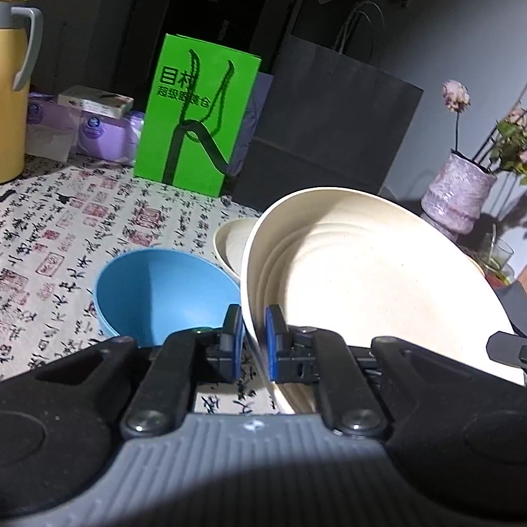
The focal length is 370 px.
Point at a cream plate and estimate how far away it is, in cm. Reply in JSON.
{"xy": [227, 240], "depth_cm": 58.5}
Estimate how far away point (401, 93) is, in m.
0.58
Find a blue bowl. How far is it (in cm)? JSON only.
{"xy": [164, 289], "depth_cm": 40.5}
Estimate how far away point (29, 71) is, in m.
0.43
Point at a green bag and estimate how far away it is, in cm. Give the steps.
Position in the image: (198, 113)
Edge pixels: (147, 102), (239, 127)
Size in pixels = √((239 − 147)² + (127 − 102)²) = 95 px
Physical size ≈ 17.3 cm
Depth = focal length × physical size / size in pixels = 370 × 17.3 / 95 = 67.4 cm
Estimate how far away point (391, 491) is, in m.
0.04
